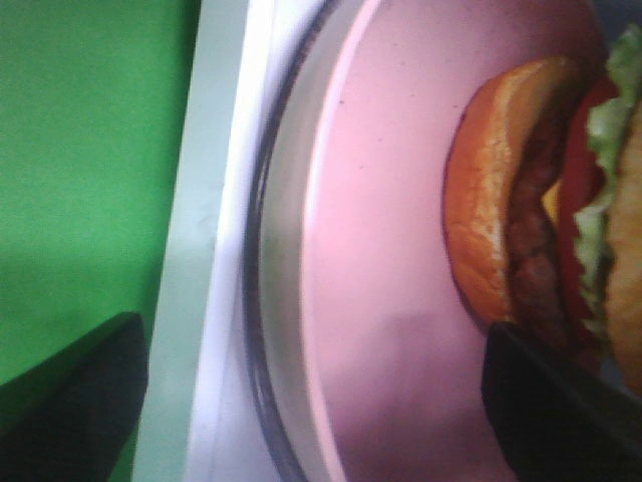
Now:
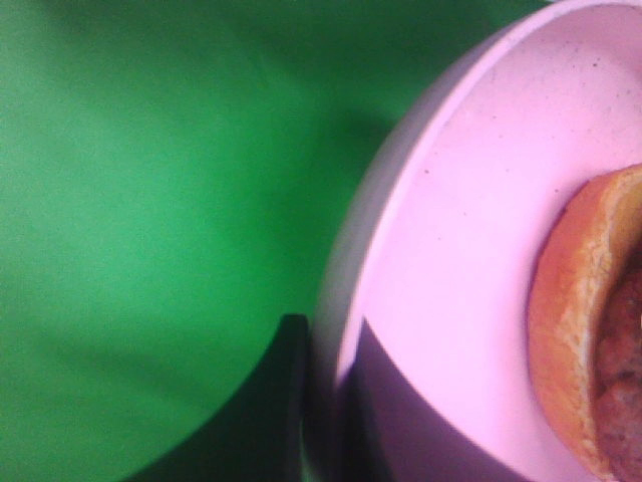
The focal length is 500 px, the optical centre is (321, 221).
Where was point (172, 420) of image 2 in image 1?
out of view
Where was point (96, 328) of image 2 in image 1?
out of view
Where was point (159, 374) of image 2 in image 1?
out of view
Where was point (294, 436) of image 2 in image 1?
on the gripper
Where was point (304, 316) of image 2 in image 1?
on the gripper
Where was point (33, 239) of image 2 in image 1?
out of view
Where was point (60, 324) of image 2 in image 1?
out of view
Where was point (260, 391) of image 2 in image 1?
on the gripper
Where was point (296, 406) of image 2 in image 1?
on the gripper
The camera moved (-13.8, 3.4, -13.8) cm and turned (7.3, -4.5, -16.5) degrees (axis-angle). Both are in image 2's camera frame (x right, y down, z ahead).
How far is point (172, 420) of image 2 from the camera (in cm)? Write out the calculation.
Match in image 1: out of view, so can't triangulate
Depth by eye ≈ 19.8 cm
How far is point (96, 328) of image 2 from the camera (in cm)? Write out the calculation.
Match in image 1: out of view, so can't triangulate
Depth by eye ≈ 17.5 cm
